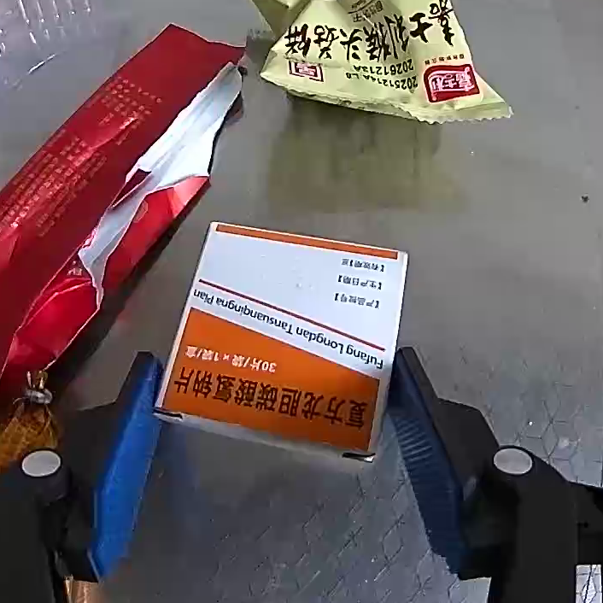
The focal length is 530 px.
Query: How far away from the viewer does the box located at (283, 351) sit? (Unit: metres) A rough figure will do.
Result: Approximately 0.11m.
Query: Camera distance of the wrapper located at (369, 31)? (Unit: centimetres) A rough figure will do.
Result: Approximately 16cm.
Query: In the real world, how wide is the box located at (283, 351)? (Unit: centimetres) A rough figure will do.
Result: Approximately 5cm.
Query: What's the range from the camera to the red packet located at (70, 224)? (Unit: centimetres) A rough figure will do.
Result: Approximately 13cm.
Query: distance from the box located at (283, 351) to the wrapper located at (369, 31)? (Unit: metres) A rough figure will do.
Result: Approximately 0.11m.
